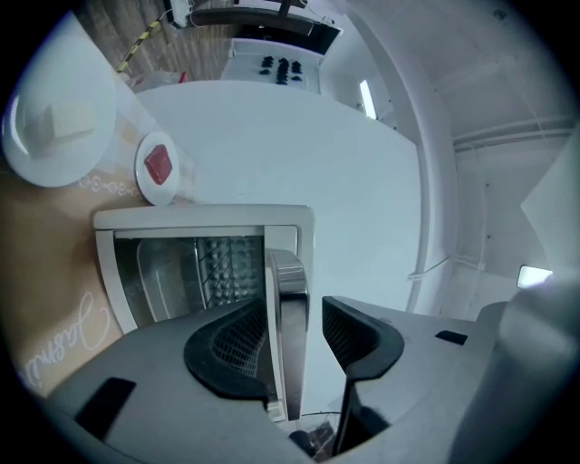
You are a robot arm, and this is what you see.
<question>If I'm looking through this camera, how far away is pixel <346, 275> (meters)? Tell me briefly.</question>
<answer>The z-distance from the camera to pixel <346, 275> is 0.604 metres.</answer>
<question>Depth estimate for pixel <275, 127>, please. (in meters) Tell me briefly.</question>
<answer>The range from the camera to pixel <275, 127> is 0.456 metres.</answer>
<question>I'd like to know the distance between pixel <361, 198> and pixel <346, 275>. (in meters) Tell me briefly.</question>
<answer>In the real scene, pixel <361, 198> and pixel <346, 275> are separated by 0.363 metres, point to point.</answer>
